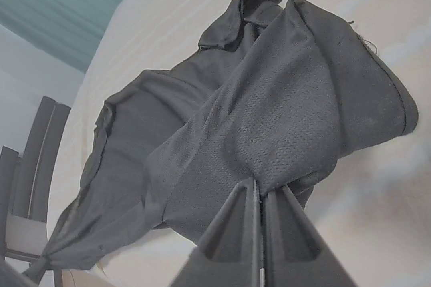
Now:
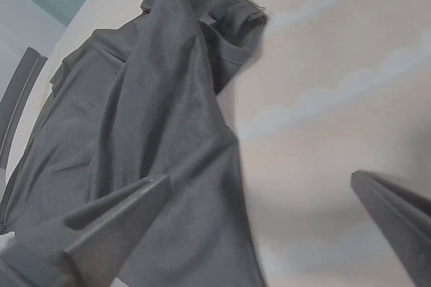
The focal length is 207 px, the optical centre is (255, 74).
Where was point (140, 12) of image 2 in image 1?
[195, 50]
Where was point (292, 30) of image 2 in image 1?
[411, 62]
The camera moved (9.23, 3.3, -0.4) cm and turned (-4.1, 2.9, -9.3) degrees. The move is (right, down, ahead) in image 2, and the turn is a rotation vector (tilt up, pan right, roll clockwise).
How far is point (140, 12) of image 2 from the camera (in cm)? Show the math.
Match in image 1: (195, 50)
Lens distortion: too large to triangulate
Estimated depth ≈ 31.7 cm
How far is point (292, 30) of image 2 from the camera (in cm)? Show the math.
Match in image 1: (411, 62)
Lens distortion: too large to triangulate
Estimated depth ≈ 15.5 cm
